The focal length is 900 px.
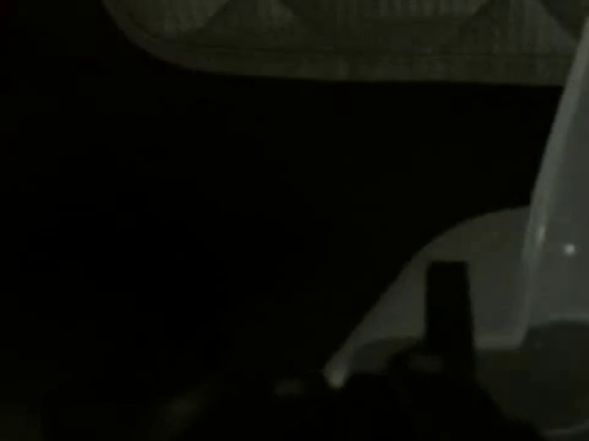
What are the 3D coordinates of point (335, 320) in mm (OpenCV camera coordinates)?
(15, 34, 312)

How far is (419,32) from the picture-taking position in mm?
259

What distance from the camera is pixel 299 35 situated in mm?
270

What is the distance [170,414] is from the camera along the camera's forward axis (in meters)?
0.250

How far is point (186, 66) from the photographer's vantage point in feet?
0.938

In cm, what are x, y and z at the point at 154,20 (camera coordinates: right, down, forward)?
(-4.1, -6.1, 28.3)

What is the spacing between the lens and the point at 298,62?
0.273 metres

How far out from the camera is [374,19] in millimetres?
262

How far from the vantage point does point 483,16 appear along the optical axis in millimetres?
252

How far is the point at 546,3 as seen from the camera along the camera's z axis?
24.6 centimetres

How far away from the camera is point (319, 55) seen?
271 millimetres

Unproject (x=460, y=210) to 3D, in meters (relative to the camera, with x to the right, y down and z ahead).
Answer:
(0.054, -0.003, 0.287)
